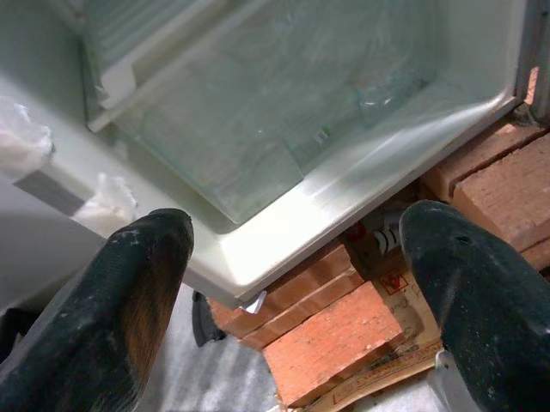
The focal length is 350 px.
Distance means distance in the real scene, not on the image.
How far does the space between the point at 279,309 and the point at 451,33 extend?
453mm

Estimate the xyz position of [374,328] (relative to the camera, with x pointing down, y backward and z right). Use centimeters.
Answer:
(18.9, -56.3, 15.1)

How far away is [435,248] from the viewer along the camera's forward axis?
7.8 cm

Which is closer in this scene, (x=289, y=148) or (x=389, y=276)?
(x=289, y=148)

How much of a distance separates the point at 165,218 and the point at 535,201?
18.76 inches

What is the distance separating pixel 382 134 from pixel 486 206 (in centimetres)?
16.2

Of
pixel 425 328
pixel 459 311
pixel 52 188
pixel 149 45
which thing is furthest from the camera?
pixel 425 328

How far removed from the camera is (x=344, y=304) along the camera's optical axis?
602 millimetres

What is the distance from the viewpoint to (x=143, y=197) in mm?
359

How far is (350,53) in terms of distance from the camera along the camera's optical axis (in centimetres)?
41.8

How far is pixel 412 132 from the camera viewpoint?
469 mm

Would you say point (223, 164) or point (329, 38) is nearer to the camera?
point (329, 38)

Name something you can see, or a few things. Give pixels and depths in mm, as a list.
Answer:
- bricks (331,340): 582 mm

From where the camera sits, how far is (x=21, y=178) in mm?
246

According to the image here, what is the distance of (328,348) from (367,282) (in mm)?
126

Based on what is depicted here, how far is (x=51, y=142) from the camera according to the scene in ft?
0.862

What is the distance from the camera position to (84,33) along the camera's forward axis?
40.4 centimetres

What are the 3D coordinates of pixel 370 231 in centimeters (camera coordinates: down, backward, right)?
(4.4, -72.5, 18.7)
